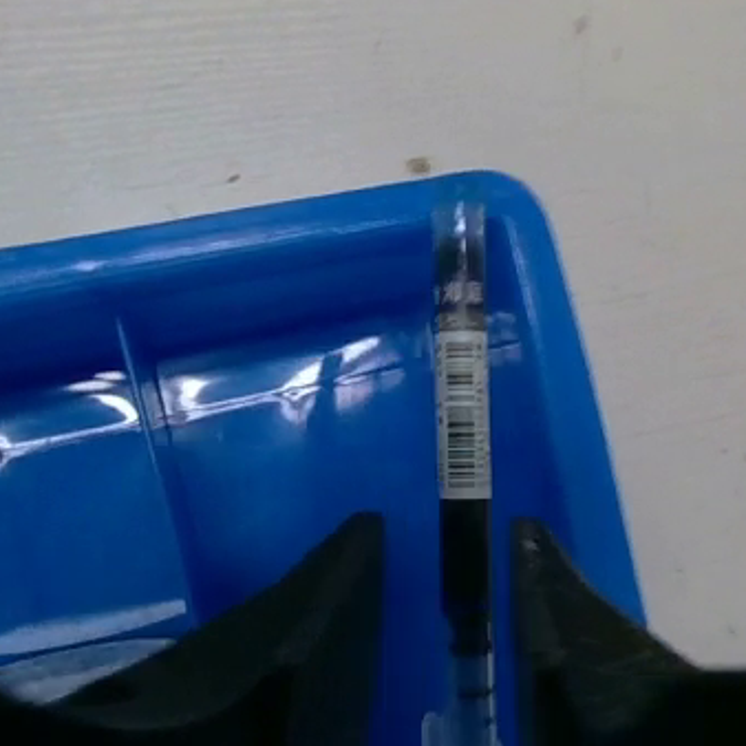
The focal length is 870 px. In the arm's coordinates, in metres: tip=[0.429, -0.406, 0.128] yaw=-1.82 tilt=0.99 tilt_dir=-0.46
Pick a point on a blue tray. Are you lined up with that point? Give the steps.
Blue tray: pixel (82, 440)
Where the gripper would land if it went straight down: (348, 521)
Offset right in the picture ~ -0.072 m
Offset up in the picture ~ 0.022 m
Picture right, in the arm's axes = (cos(yaw), sin(yaw)) = (cos(-1.82), sin(-1.82)) = (-0.247, -0.969)
Picture up, in the arm's axes = (-sin(yaw), cos(yaw)) = (0.969, -0.247)
Move = offset right * picture right + offset up * picture up = -0.072 * (-0.247, -0.969) + 0.022 * (0.969, -0.247) = (0.039, 0.064) m
New position = tip + move = (0.429, -0.406) + (0.039, 0.064) = (0.468, -0.342) m
Distance to move = sqrt(0.039**2 + 0.064**2) = 0.075 m
Lined up (within 0.02 m)? 0.075 >= 0.02, so no
